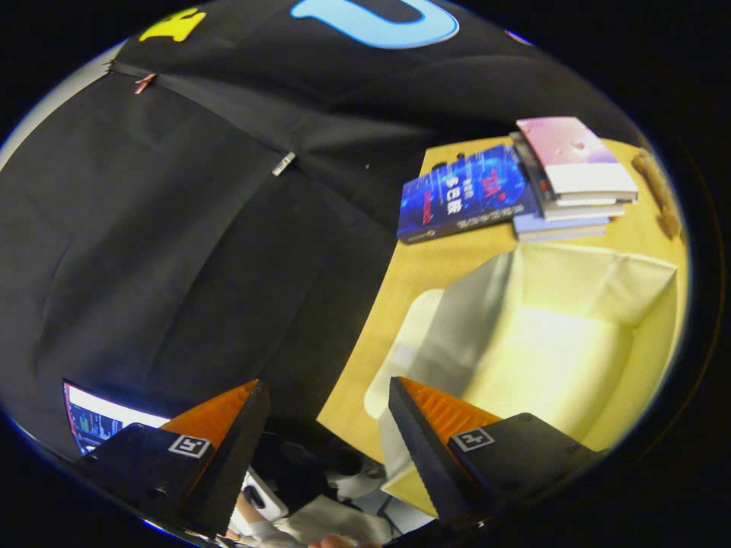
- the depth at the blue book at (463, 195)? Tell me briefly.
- In this image, the depth of the blue book at (463, 195) is roughly 417 millimetres.
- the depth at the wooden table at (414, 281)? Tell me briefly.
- In this image, the depth of the wooden table at (414, 281) is roughly 477 millimetres.
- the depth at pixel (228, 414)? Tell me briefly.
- In this image, the depth of pixel (228, 414) is roughly 83 millimetres.
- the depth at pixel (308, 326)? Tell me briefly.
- In this image, the depth of pixel (308, 326) is roughly 780 millimetres.
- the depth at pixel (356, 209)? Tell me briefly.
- In this image, the depth of pixel (356, 209) is roughly 916 millimetres.
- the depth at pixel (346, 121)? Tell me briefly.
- In this image, the depth of pixel (346, 121) is roughly 625 millimetres.
